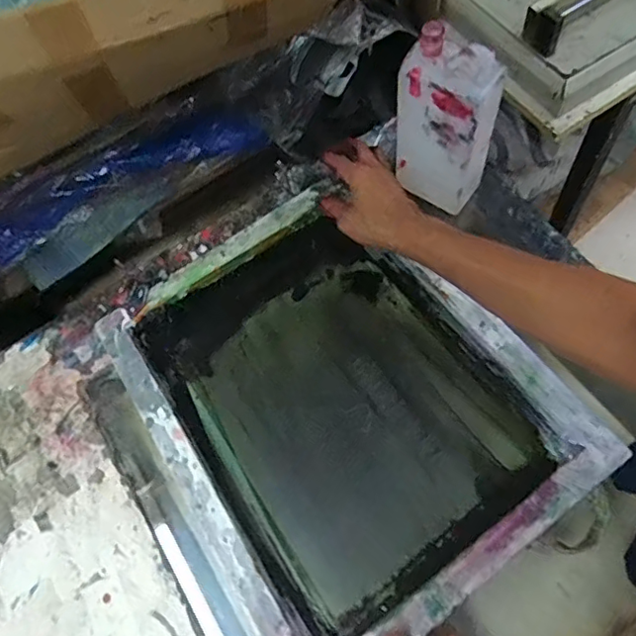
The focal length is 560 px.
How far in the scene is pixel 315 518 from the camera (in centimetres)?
54.5

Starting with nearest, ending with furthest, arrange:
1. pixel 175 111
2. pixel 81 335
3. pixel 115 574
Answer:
pixel 115 574, pixel 81 335, pixel 175 111

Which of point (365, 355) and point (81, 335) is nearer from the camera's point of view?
point (365, 355)

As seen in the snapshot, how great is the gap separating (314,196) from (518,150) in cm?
82.1

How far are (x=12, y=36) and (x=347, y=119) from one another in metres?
0.551

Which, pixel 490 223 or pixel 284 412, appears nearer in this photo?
pixel 284 412

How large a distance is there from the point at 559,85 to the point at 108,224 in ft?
2.386

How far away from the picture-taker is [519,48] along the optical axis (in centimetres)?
79.0

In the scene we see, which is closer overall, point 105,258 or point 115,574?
point 115,574

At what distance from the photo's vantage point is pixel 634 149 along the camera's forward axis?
1.416 m

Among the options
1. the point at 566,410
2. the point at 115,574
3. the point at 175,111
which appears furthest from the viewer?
the point at 175,111

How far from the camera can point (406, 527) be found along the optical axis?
0.527 metres

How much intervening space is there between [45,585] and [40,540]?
44mm

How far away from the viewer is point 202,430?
0.600 meters

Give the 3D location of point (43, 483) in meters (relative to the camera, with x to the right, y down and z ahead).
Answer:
(-0.294, 0.178, 0.622)

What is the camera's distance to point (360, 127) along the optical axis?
0.935m

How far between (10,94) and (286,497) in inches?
18.20

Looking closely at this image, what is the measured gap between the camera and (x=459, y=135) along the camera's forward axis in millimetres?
567

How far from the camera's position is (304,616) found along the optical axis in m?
0.503

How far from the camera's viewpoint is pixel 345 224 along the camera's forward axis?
1.882 ft

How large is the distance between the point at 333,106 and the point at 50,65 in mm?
509

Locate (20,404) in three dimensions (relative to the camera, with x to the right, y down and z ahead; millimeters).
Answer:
(-339, 99, 662)

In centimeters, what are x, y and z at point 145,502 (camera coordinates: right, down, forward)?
(-18.0, 19.5, 60.3)
